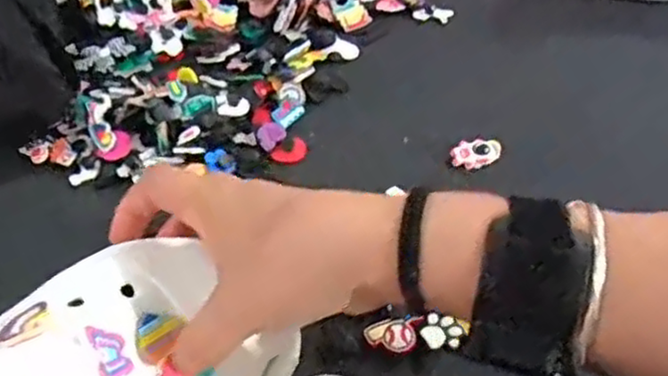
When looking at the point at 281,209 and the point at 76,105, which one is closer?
the point at 281,209

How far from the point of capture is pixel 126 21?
599mm

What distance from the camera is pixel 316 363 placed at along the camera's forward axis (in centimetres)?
40.5

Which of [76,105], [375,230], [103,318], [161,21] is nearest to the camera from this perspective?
[375,230]

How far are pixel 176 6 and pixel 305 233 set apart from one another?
0.40 m

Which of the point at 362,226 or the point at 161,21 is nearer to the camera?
the point at 362,226

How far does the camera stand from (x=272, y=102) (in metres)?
0.54

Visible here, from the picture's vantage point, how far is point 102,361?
0.928 ft

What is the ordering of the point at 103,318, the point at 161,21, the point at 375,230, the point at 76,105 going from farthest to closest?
the point at 161,21 → the point at 76,105 → the point at 103,318 → the point at 375,230

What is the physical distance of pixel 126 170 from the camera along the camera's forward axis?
496 millimetres

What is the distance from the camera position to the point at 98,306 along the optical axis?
30.5cm

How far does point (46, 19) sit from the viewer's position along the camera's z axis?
0.57 m

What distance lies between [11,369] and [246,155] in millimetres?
263

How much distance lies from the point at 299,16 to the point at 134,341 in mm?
377

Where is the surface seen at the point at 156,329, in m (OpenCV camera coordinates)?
(-0.080, 0.064, 0.312)

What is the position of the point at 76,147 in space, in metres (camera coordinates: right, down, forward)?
(-0.191, -0.030, 0.511)

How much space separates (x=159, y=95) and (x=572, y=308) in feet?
1.18

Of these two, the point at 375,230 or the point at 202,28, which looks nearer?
the point at 375,230

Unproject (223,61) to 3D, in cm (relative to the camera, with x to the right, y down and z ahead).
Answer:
(-9.3, -10.6, 58.2)

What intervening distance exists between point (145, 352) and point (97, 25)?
37.5 centimetres

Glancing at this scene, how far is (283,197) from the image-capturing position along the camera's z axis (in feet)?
0.95

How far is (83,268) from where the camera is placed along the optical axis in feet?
1.07
